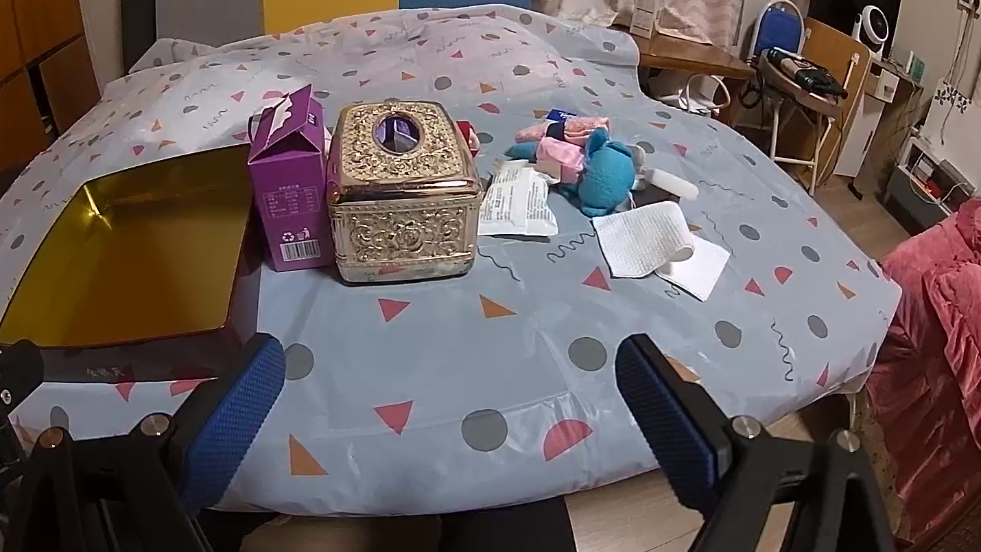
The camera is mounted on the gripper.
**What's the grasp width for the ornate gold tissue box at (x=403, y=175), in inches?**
around 4.6 inches

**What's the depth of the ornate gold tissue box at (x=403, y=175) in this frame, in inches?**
around 12.7 inches

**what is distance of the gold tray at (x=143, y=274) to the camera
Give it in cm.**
around 35.1 centimetres

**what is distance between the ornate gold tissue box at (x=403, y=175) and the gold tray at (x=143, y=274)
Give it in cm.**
around 29.8 centimetres

